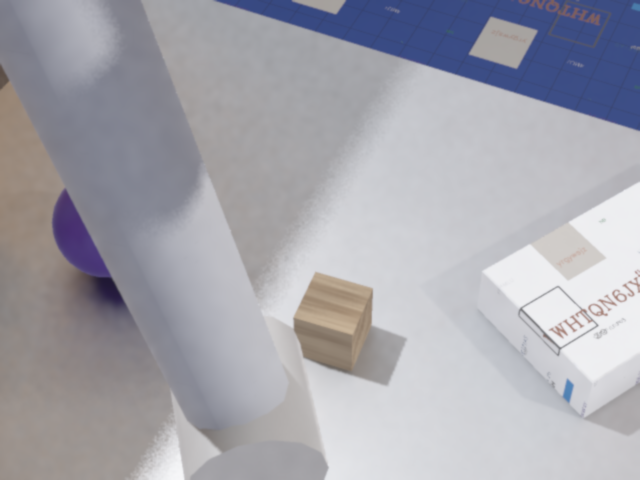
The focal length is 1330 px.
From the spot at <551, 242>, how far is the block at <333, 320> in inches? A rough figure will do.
6 in.
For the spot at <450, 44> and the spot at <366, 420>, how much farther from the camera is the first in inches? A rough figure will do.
55 in.
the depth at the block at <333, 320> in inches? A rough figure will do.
30 in.
